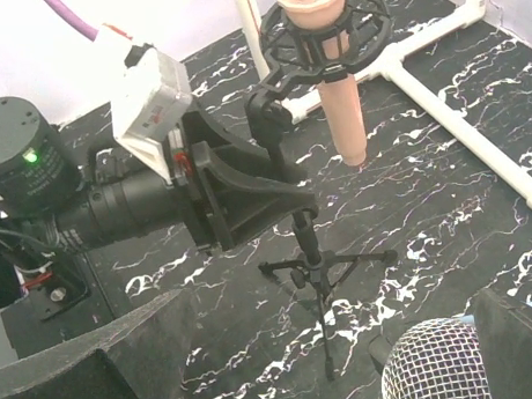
Input: Is the pink microphone located at (310,4) the wrong answer to 'which is more to the left in this image, the pink microphone located at (310,4) or the glittery purple microphone located at (433,378)?'
Output: No
Input: Does nudging the pink microphone located at (310,4) toward the right edge of the picture mean closing in on the glittery purple microphone located at (433,378) sideways?
Output: Yes
Input: If pixels are streamed from the bottom row upward, does the glittery purple microphone located at (433,378) arrive after the pink microphone located at (310,4)?
Output: No
Input: Reading the picture as a north-up map, is the pink microphone located at (310,4) further north than the glittery purple microphone located at (433,378)?
Output: Yes
